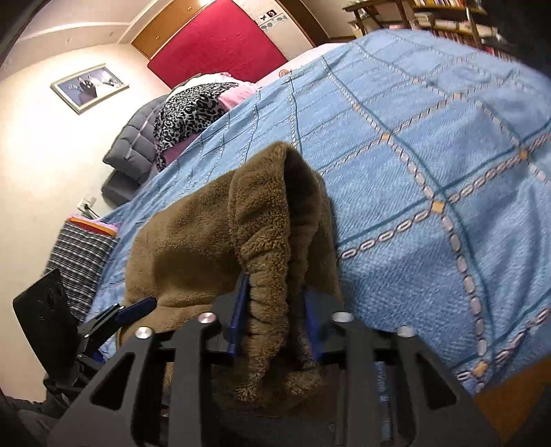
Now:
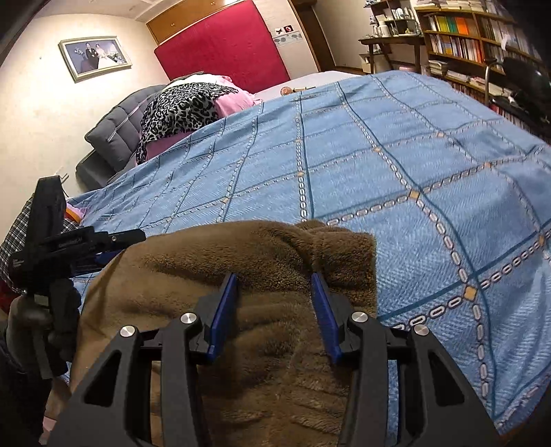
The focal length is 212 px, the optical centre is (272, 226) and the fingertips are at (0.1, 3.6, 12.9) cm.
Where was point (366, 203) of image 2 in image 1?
[345, 153]
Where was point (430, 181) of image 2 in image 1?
[400, 121]
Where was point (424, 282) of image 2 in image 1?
[391, 203]
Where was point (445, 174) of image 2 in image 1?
[415, 113]
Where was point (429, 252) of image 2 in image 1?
[394, 178]
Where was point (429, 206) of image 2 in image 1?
[397, 142]
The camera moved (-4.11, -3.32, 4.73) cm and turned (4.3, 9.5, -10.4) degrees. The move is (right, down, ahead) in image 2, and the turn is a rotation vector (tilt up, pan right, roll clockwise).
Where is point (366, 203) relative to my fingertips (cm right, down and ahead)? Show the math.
In image 1: (345, 153)
Lens distortion: small
Corrected for the turn = (345, 153) rotated by (-4.3, -9.5, 10.4) degrees = (316, 183)
Disparity in x = 316 − 366 = -50 px
Pixels from centre = 316 − 272 = 44 px
Depth = (focal length × move right − pixels from centre × move ahead) / disparity = (212 × (-4.11) − 44 × 4.73) / (-50) = (-871.32 − 208.12) / (-50) = -1079.44 / (-50) = 21.6 cm
Right of the camera ≈ 10.3 cm
Down from the camera ≈ -2.5 cm
Offset = (right, down, depth) − fingertips = (10.3, -2.5, 21.6) − (0.1, 3.6, 12.9) = (10.2, -6.1, 8.7) cm
Would closing now pinch that exact spot? no
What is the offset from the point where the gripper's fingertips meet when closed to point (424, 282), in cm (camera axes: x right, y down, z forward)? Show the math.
In image 1: (391, 203)
Lens distortion: too large to triangulate
Depth ≈ 12.4 cm
Right of the camera ≈ 11.3 cm
Down from the camera ≈ 4.2 cm
Offset = (right, down, depth) − fingertips = (11.3, 4.2, 12.4) − (0.1, 3.6, 12.9) = (11.2, 0.6, -0.5) cm
Would closing now pinch that exact spot? no
